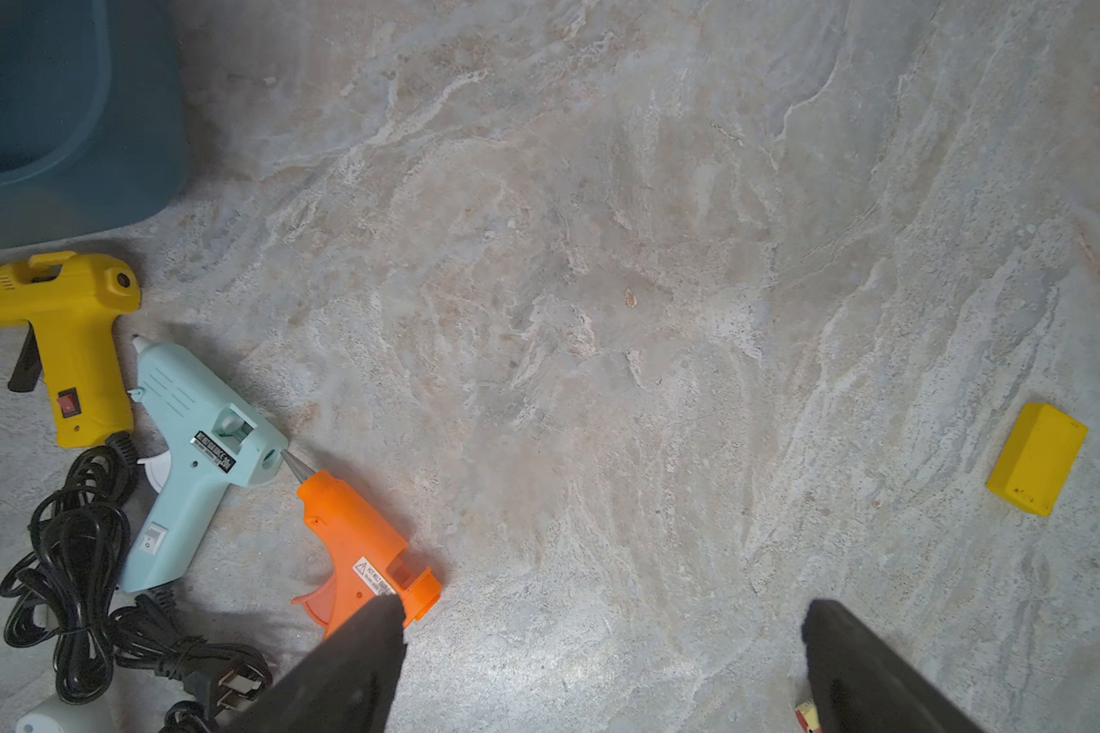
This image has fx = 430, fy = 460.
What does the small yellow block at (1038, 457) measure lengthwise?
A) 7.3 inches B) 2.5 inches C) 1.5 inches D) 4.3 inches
B
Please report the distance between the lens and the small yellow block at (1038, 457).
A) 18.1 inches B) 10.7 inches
B
